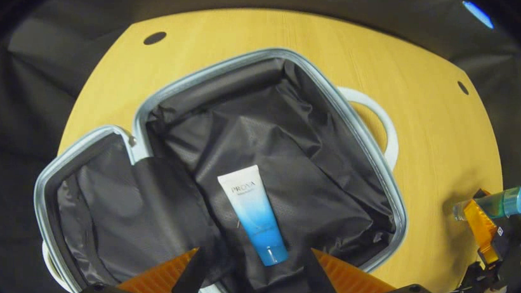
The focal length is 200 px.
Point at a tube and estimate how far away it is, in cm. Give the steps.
Position in the image: (253, 214)
Endpoints: (239, 223), (273, 212)
Span in the image = √((273 - 239)² + (223 - 212)²) = 36 px
Actual span ≈ 4.2 cm
Distance from the camera = focal length · actual span / span in the image = 200 · 4.2 / 36 = 23.3 cm
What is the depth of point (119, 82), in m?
0.301
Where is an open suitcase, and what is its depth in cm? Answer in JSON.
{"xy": [389, 195], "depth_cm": 18.0}
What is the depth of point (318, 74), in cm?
20.0
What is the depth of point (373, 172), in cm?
19.2
